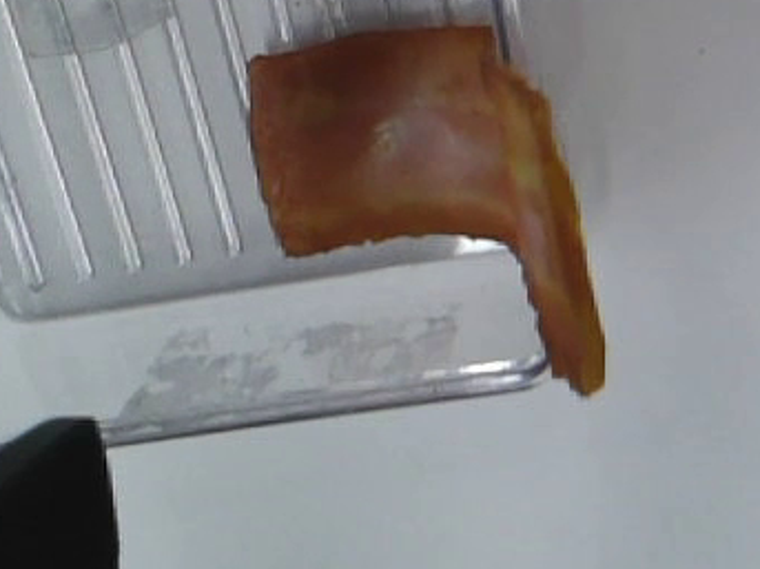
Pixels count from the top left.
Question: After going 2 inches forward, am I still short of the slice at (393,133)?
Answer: Yes

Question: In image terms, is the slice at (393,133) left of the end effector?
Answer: Yes

